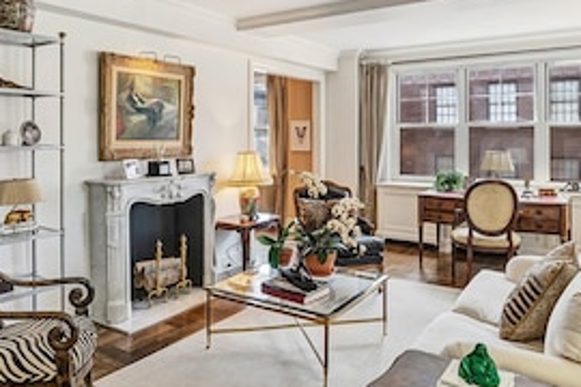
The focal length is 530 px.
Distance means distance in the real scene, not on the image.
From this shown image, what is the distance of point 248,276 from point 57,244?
4.58 ft

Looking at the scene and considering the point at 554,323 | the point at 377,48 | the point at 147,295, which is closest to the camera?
the point at 554,323

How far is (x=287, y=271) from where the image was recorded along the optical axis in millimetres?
3410

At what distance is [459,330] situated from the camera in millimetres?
2529

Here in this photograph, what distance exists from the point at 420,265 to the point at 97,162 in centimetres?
346

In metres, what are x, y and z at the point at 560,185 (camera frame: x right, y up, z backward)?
(2.93, 0.13, -5.89)

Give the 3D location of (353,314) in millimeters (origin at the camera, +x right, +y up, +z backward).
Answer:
(470, -899, -4194)

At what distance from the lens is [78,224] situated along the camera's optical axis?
12.9 ft

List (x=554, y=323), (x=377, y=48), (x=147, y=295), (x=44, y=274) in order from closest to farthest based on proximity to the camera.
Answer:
1. (x=554, y=323)
2. (x=44, y=274)
3. (x=147, y=295)
4. (x=377, y=48)

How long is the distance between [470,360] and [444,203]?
160 inches

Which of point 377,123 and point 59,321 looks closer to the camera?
point 59,321

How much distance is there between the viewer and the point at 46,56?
3554 mm

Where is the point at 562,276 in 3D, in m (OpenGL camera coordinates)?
(1.25, -0.36, -2.54)

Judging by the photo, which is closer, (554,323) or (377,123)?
(554,323)

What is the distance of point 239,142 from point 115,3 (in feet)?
6.58

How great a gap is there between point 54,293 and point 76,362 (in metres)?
1.45

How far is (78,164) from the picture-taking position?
390 centimetres

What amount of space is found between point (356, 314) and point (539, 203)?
2419mm

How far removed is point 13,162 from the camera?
344 cm

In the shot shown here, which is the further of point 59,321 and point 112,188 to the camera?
point 112,188

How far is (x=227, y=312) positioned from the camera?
4269mm

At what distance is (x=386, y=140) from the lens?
693cm

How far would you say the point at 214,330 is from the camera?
12.7 feet
